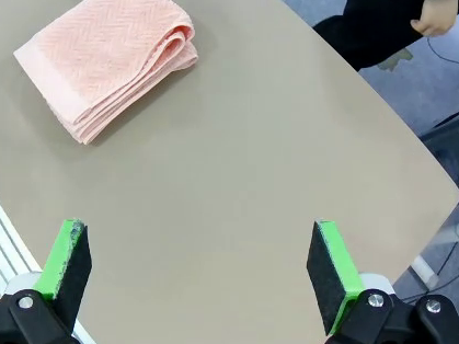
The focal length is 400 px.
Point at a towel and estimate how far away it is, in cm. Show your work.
Pixel: (110, 56)
Opposite edges: (46, 100), (175, 3)
Size in pixels = sqrt((175 - 46)**2 + (100 - 3)**2) = 161 px
True size ~ 24.6 cm
Depth = focal length * true size / size in pixels = 400 * 24.6 / 161 = 61.1 cm
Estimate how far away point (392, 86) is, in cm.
159.1
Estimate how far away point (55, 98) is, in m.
0.569
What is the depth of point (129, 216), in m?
0.572
